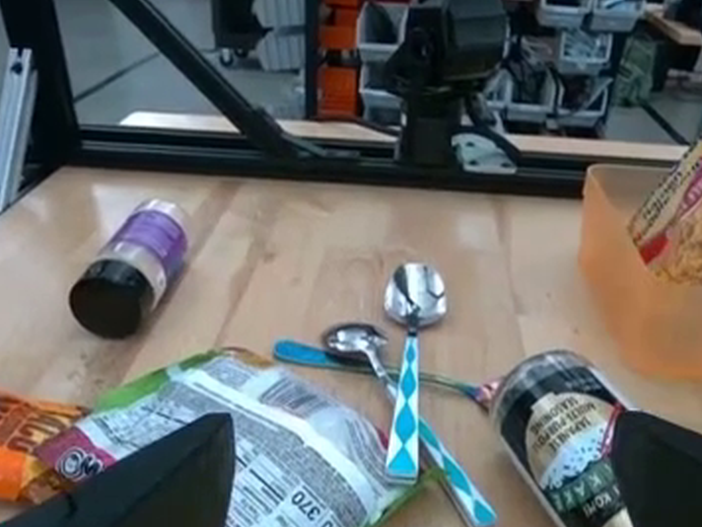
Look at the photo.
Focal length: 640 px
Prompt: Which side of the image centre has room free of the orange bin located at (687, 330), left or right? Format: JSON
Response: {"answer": "left"}

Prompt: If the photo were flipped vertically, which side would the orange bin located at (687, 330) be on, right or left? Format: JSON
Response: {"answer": "right"}

